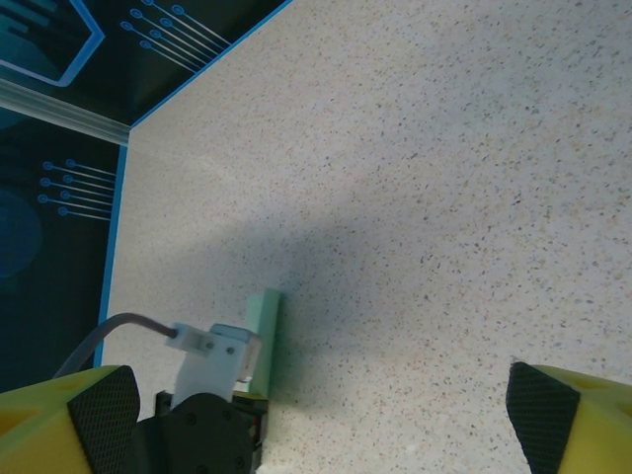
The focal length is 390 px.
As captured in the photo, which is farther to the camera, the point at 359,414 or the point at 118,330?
the point at 118,330

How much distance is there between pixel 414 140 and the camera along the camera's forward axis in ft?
1.167

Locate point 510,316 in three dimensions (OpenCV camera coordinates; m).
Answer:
(0.138, 0.054, 0.275)

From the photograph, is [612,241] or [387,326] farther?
[387,326]

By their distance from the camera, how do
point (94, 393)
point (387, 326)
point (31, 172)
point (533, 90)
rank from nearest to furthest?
point (94, 393)
point (533, 90)
point (387, 326)
point (31, 172)

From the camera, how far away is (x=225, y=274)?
52.5cm

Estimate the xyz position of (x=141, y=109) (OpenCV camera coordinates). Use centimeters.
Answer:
(-38.9, -29.2, 84.9)

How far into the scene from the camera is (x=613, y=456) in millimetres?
62

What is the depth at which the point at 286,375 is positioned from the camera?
0.415 meters

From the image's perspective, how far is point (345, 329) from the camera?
373 millimetres

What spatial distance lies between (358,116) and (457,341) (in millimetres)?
245

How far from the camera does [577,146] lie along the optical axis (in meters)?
0.264

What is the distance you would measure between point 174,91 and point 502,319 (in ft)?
2.467

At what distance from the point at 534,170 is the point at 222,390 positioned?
0.284m

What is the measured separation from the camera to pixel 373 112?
1.293 ft

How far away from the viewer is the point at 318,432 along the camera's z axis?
37.4cm

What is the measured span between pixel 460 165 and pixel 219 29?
49.7 cm

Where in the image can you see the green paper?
(264,331)
